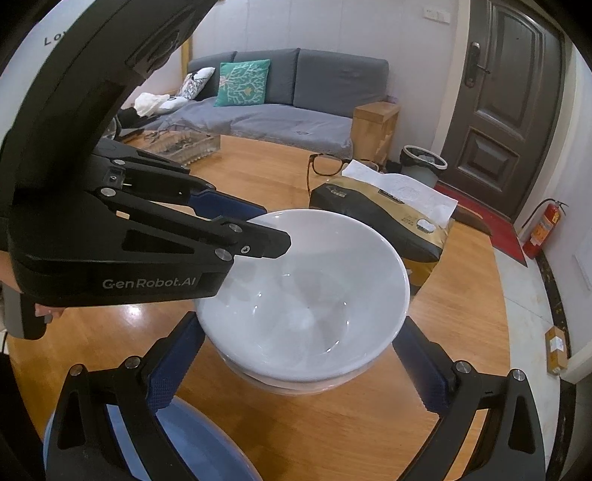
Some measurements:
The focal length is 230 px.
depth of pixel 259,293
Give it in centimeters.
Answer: I'd estimate 14.5 cm.
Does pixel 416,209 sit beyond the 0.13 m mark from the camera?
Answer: yes
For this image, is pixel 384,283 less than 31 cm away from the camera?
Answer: yes
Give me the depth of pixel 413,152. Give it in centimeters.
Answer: About 119.7 cm from the camera.
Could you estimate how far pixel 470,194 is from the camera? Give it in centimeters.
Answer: About 143.7 cm from the camera.
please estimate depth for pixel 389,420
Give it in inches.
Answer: Its depth is about 5.3 in.
